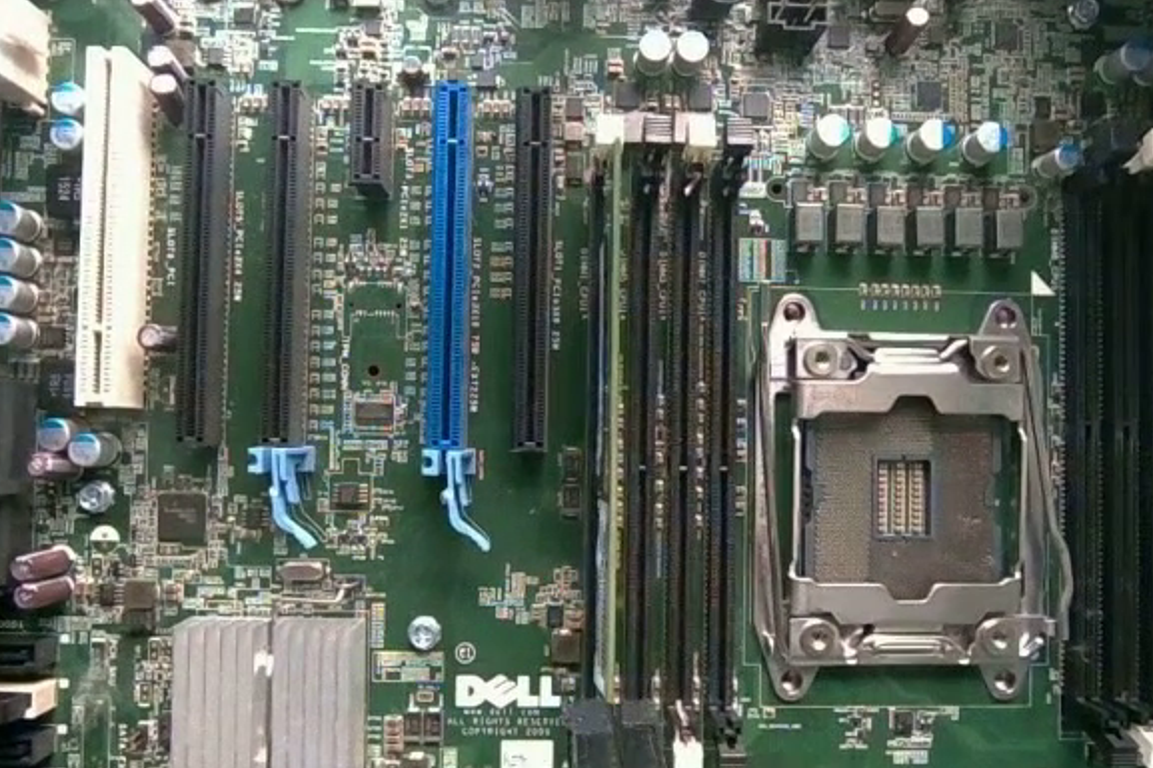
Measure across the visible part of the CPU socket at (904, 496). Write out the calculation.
True span ≈ 8.4 cm
Endpoints: (904, 335), (904, 665)
Span in pixels = 665 − 335 = 330 px
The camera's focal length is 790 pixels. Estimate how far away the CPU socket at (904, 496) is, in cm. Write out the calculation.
Depth = focal length × true span / span in pixels = 790 × 8.4 / 330 = 20.1 cm
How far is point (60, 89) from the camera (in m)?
0.191
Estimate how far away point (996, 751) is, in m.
0.202
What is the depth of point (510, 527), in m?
0.200
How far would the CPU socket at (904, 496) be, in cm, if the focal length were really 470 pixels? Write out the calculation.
Depth = focal length × true span / span in pixels = 470 × 8.4 / 330 = 12.0 cm
